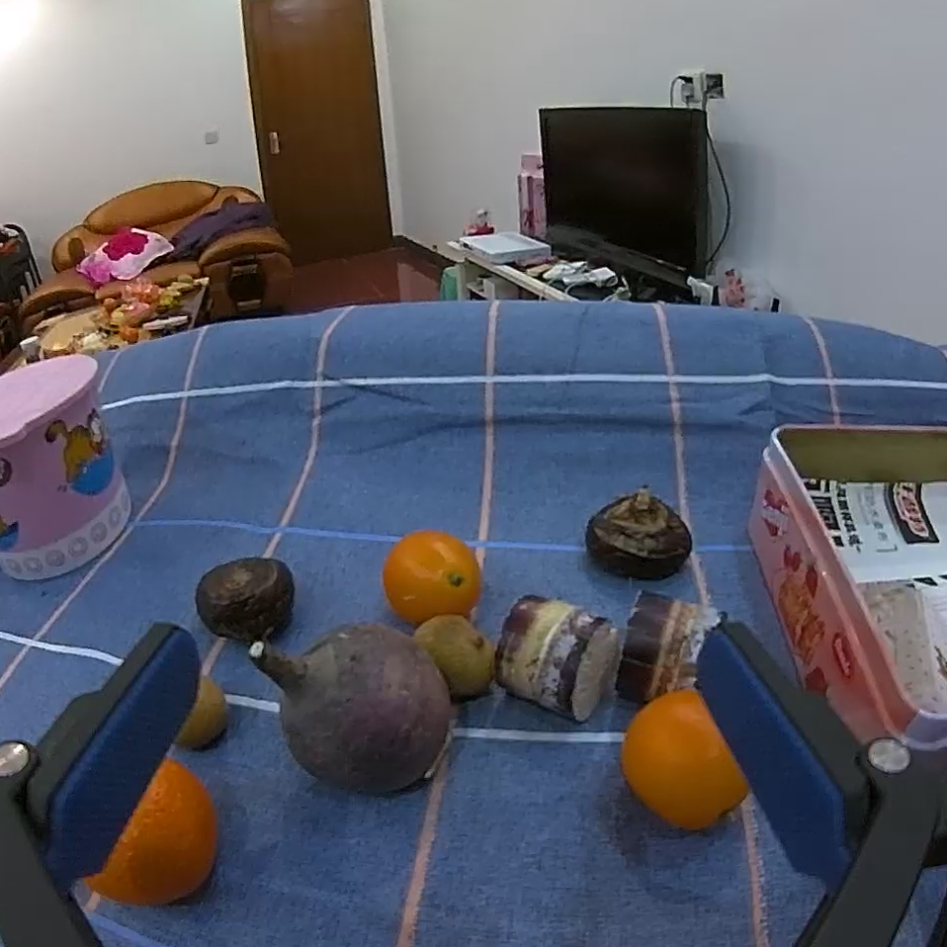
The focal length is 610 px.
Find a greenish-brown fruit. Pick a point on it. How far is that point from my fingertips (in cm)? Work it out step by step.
Where the fingertips would meet: pixel (443, 614), depth ≈ 13.1 cm
Greenish-brown fruit: pixel (450, 639), depth ≈ 18.5 cm
Forward = object depth - fingertip depth = 18.5 - 13.1 = 5.4 cm
Right of the fingertips ≈ 0.2 cm
Down from the fingertips ≈ 2.3 cm
Straight-line distance = sqrt(forward^2 + right^2 + down^2) = sqrt(5.4^2 + 0.2^2 + 2.3^2) = 5.9 cm
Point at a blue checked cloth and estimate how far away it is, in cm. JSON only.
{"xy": [504, 911], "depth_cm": 12.3}
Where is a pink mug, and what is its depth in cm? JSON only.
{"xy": [27, 456], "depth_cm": 22.3}
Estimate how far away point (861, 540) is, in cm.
22.4
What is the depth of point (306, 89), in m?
3.58
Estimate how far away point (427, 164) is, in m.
3.50
